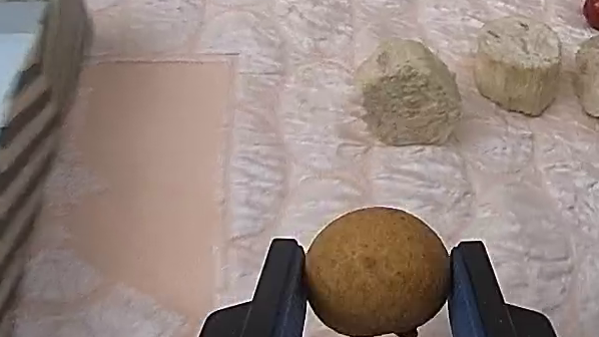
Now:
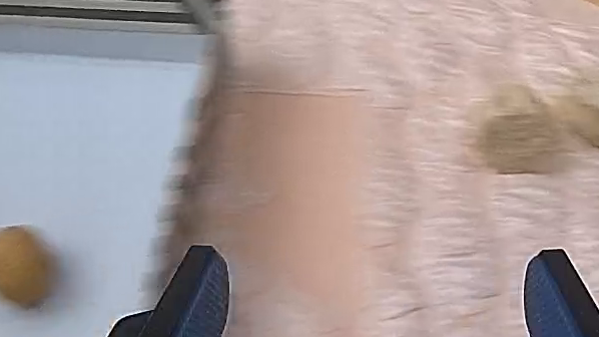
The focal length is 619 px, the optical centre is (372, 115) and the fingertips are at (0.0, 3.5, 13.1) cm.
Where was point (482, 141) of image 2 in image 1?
[367, 108]
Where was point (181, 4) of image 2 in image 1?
out of view
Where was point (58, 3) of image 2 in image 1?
out of view
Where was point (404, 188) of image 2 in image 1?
[273, 167]
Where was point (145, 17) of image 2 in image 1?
out of view
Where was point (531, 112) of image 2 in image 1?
[423, 71]
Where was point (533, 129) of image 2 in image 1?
[427, 92]
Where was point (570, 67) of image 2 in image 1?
[482, 20]
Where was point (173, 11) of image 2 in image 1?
out of view
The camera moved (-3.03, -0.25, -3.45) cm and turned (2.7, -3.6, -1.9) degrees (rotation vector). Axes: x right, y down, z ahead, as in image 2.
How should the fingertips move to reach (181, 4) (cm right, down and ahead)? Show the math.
Same point in image 1: out of view, so can't triangulate
Depth by eye: about 22.3 cm
Right of the camera: about -7.2 cm
Down from the camera: about -4.2 cm
From the fingertips = (right, down, depth) - fingertips = (-7.2, -4.2, 22.3) - (0.0, 3.5, 13.1) = (-7.2, -7.7, 9.2) cm
Between the fingers? no
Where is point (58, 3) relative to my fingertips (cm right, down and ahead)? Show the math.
Same point in image 1: out of view, so can't triangulate
Depth by eye: about 22.2 cm
Right of the camera: about -12.6 cm
Down from the camera: about -4.5 cm
From the fingertips = (right, down, depth) - fingertips = (-12.6, -4.5, 22.2) - (0.0, 3.5, 13.1) = (-12.6, -8.0, 9.1) cm
Between the fingers? no
